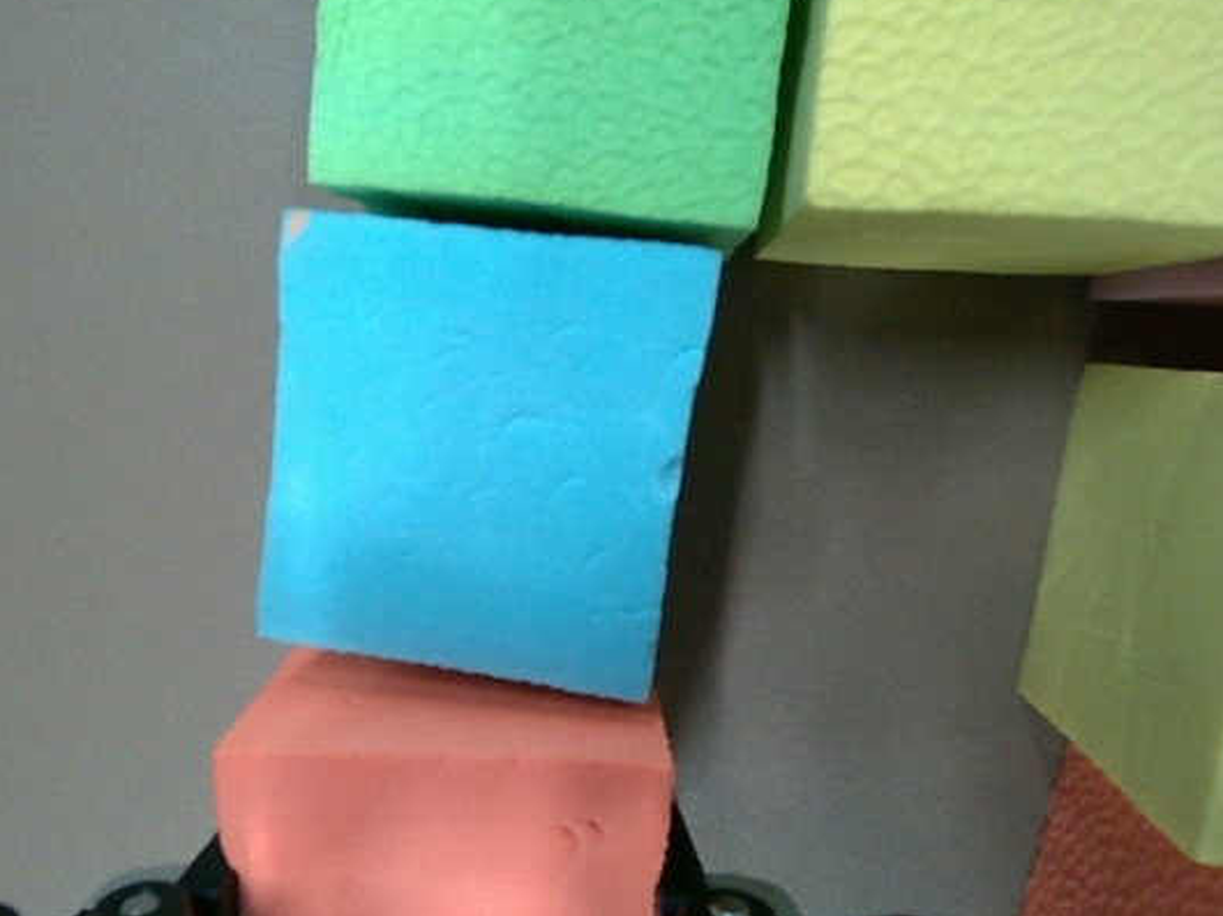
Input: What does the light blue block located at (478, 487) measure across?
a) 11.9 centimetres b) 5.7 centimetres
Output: b)
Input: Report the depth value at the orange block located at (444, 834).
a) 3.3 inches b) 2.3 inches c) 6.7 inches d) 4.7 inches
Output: d)
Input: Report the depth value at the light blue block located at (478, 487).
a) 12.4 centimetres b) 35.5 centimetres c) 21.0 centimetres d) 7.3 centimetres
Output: a)
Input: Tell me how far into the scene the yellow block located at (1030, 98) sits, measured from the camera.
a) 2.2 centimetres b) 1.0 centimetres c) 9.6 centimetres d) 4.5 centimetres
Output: c)
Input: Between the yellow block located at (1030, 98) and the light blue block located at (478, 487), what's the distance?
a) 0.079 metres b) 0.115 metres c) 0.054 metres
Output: a)
